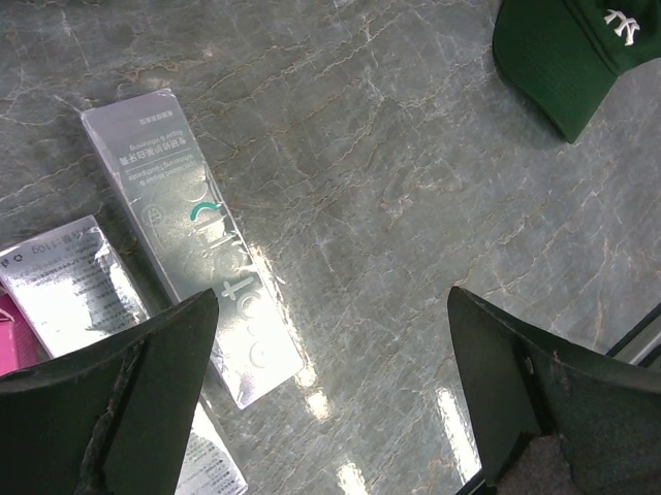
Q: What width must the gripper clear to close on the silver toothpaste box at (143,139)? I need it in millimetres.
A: Approximately 45 millimetres.
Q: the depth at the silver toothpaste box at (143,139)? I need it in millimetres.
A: 195 millimetres.
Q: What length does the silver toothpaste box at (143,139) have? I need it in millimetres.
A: Roughly 167 millimetres at its longest.
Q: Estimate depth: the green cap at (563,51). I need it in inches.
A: Its depth is about 13.5 inches.
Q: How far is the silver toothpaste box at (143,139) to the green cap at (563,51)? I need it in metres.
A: Somewhere around 0.346 metres.
